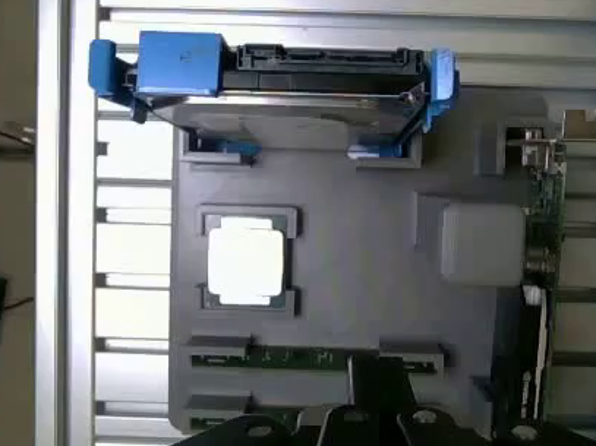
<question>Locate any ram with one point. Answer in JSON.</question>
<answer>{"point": [302, 361]}</answer>
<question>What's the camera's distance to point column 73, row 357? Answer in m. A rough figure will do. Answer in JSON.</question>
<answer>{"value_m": 0.36}</answer>
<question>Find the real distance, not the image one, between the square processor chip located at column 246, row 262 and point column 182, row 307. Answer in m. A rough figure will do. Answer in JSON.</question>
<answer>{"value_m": 0.05}</answer>
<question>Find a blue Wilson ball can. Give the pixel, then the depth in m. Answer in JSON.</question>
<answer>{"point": null, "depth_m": null}</answer>
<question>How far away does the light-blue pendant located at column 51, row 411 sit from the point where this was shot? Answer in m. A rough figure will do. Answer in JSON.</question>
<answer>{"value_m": null}</answer>
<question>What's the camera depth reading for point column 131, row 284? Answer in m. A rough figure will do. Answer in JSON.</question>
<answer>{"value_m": 0.36}</answer>
